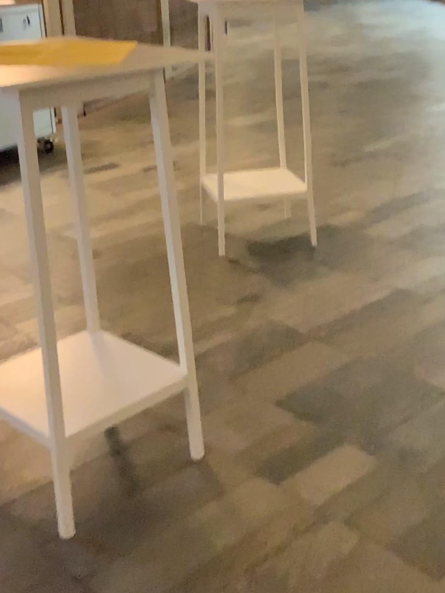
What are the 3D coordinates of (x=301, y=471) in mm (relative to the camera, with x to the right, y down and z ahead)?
(231, 512, 2470)

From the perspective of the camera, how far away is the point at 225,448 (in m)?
2.60

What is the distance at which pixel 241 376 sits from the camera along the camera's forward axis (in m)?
3.00

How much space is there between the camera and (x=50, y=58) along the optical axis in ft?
6.69

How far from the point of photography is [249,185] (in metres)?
3.99

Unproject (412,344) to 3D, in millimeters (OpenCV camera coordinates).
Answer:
(717, 182, 3163)

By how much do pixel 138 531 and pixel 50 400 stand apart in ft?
1.42

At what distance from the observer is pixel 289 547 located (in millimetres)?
2176

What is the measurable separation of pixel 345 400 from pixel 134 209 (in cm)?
237

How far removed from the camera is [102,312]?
12.0 ft

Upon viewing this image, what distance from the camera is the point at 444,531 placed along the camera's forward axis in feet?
7.23

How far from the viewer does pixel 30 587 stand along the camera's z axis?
209cm

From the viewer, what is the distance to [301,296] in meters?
3.62

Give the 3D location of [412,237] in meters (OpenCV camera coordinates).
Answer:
(0.97, -0.30, 4.25)

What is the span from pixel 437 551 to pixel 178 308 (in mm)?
913
